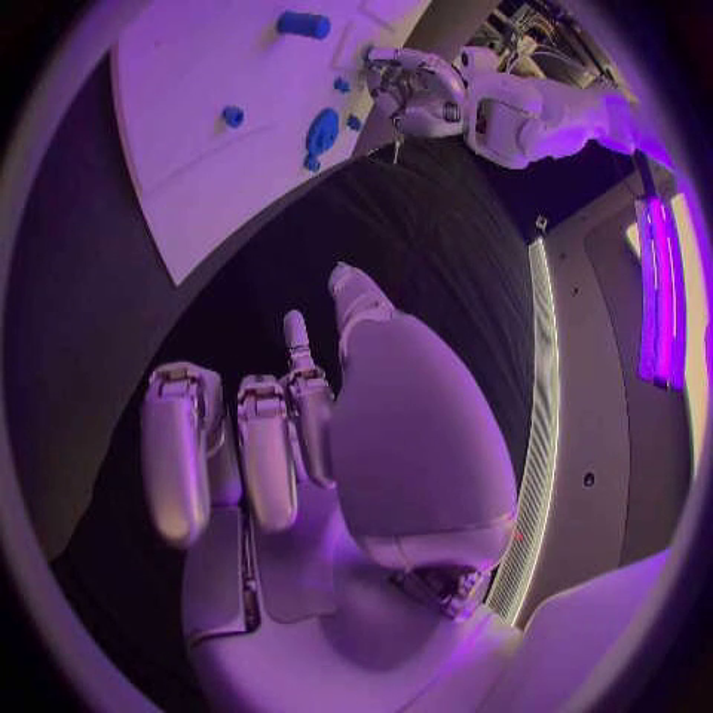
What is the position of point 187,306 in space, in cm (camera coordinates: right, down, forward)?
(-23.8, -5.7, 23.4)

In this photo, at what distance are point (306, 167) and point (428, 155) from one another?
1540 mm

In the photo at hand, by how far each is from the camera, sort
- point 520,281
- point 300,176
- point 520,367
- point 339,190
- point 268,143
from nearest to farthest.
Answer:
point 268,143 → point 300,176 → point 339,190 → point 520,367 → point 520,281

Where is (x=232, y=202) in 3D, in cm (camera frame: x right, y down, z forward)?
(-14.0, -14.5, 18.7)

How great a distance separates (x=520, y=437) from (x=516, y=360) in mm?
436

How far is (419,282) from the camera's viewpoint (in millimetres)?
813

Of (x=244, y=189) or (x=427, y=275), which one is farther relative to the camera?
(x=427, y=275)

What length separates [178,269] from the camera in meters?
0.170

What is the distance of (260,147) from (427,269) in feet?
2.741

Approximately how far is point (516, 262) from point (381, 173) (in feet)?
5.530

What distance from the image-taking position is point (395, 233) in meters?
0.804

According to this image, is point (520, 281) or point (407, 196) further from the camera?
point (520, 281)

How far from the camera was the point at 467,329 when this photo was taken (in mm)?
915

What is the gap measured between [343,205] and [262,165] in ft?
1.954

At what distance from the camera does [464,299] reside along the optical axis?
951 mm

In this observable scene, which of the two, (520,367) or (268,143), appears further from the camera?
(520,367)

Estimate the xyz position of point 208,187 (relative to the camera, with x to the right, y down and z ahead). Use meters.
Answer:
(-0.139, -0.132, 0.141)

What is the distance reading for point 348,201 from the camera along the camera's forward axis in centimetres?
71.8

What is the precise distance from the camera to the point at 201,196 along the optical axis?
0.459ft

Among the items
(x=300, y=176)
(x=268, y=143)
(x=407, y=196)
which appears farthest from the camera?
(x=407, y=196)

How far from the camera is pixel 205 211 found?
0.520 feet

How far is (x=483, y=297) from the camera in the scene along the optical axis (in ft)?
3.446

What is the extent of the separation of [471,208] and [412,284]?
113.5cm
